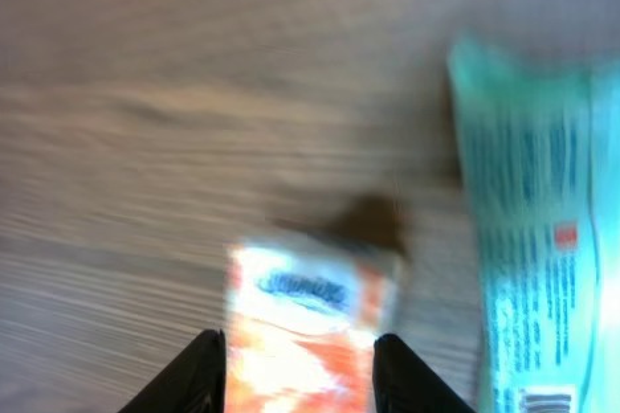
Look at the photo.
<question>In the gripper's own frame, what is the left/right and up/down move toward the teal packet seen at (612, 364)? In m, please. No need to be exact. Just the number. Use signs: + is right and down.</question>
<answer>+0.09, +0.02</answer>
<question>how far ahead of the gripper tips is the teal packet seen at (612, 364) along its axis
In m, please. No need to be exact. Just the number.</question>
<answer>0.02</answer>
